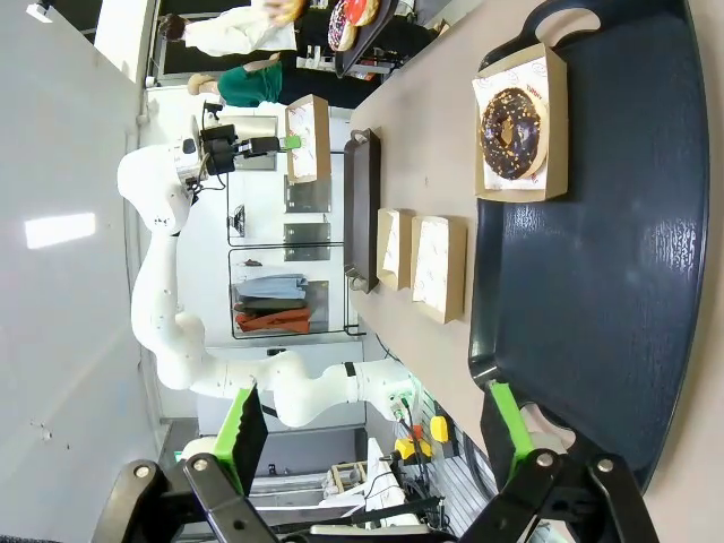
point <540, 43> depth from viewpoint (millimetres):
302
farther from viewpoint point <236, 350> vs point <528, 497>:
point <236, 350>
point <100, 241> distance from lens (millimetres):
3138
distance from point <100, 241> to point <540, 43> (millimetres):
3821
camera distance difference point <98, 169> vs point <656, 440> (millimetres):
2805
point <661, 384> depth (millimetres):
240
